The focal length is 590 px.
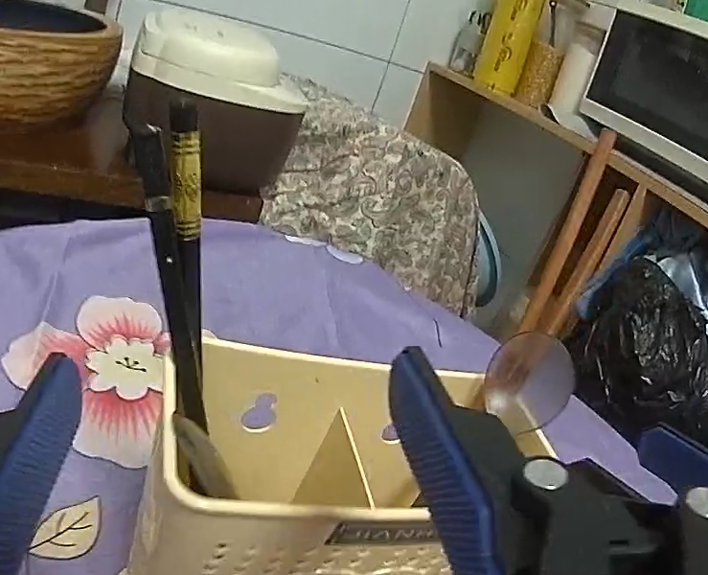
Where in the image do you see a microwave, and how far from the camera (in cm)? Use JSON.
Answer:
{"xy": [705, 88], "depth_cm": 78.4}

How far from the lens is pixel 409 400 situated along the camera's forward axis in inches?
4.50

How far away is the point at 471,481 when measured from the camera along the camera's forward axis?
89mm

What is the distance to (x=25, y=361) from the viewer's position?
13.23 inches

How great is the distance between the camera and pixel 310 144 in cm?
85.1

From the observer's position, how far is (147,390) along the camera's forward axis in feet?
1.206

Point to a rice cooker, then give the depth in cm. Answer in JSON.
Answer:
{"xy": [215, 99], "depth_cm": 62.0}

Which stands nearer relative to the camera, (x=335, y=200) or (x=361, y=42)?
(x=335, y=200)

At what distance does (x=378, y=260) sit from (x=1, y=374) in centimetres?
60.0

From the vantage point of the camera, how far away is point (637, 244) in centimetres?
83.0

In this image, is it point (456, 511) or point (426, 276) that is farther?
point (426, 276)

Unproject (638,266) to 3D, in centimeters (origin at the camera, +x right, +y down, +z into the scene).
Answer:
(41.3, -1.7, 77.8)

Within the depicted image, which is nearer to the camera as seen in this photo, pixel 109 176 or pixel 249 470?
pixel 249 470

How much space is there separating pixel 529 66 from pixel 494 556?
120.5 cm

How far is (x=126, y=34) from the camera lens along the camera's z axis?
96.0 centimetres

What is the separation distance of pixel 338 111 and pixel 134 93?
0.341 m

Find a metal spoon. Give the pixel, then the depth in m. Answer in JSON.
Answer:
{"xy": [530, 374], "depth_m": 0.224}

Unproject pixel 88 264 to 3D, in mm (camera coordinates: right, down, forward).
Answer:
(-213, -16, 440)

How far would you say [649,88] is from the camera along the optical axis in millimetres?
886

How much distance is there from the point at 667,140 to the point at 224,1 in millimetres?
846
